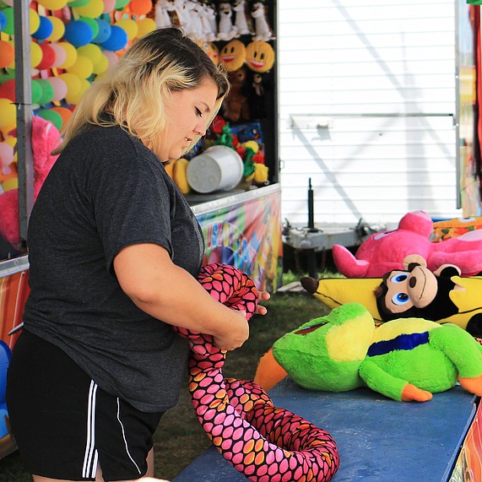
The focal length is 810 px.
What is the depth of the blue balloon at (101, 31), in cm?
493.0
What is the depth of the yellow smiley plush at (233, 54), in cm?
637.1
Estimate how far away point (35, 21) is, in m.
4.260
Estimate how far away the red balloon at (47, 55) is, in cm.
445.3
